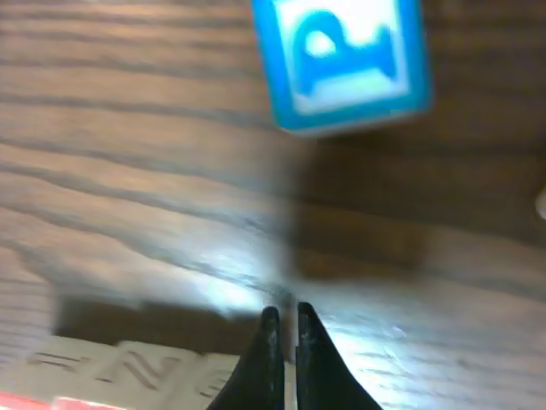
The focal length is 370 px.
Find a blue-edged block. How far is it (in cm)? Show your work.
Position in the image: (342, 46)
Edge pixels: (265, 69), (424, 50)
Span in the image = √((424 − 265)² + (69 − 50)²) = 160 px
Real span ≈ 3.0 cm
Depth = focal length × real span ÷ span in the image = 370 × 3.0 ÷ 160 = 6.9 cm
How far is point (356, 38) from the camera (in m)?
0.069
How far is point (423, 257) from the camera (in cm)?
10.2
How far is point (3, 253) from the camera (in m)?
0.132
